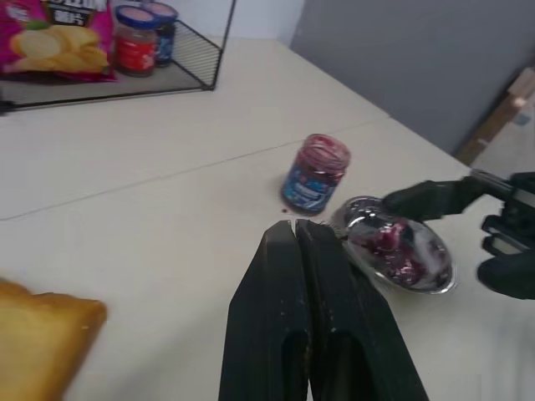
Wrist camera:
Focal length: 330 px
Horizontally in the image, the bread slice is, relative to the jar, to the left.
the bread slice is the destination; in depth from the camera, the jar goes closer
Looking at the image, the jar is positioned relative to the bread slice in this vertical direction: up.
